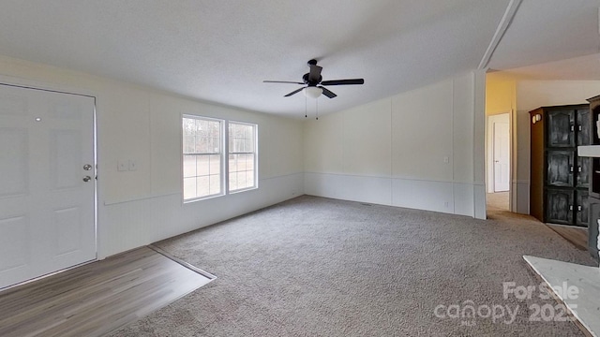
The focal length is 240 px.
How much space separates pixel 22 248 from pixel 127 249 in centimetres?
100

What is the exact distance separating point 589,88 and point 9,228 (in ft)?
28.6

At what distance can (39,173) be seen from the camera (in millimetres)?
2592

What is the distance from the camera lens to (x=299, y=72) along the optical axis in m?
3.59

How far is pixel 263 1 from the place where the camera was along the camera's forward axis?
2.06 meters

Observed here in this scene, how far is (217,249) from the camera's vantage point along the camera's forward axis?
335 centimetres

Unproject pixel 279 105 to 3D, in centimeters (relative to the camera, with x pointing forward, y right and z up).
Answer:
(520, -43, 136)

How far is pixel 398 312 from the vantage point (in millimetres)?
2008

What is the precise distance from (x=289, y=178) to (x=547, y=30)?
216 inches

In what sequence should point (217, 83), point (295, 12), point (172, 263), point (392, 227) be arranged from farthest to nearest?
point (392, 227)
point (217, 83)
point (172, 263)
point (295, 12)

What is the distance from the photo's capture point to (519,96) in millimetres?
4965

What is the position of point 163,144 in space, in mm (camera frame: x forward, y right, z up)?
(3729, -2104, 369)

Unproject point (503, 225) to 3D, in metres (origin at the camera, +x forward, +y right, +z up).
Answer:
(4.30, 3.63, -1.01)

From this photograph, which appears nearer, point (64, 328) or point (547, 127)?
point (64, 328)

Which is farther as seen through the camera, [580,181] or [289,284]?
[580,181]

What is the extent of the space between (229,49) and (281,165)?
3.99m

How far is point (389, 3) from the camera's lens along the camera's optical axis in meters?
2.33

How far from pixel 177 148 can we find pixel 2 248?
2.13m

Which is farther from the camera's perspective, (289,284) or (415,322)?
(289,284)

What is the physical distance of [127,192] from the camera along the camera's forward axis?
3301 millimetres

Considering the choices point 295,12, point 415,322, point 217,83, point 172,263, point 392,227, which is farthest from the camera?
point 392,227

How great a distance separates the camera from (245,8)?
212 centimetres

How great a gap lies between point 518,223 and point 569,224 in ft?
2.33
